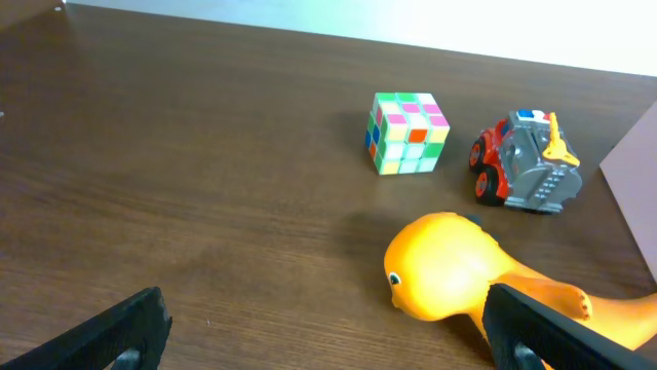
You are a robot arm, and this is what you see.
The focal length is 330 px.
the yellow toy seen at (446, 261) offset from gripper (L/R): 0.068 m to the right
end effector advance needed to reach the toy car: 0.176 m
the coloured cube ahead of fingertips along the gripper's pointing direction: 0.210 m
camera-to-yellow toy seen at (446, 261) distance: 0.192 m
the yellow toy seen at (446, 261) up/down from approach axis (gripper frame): 0.051 m down
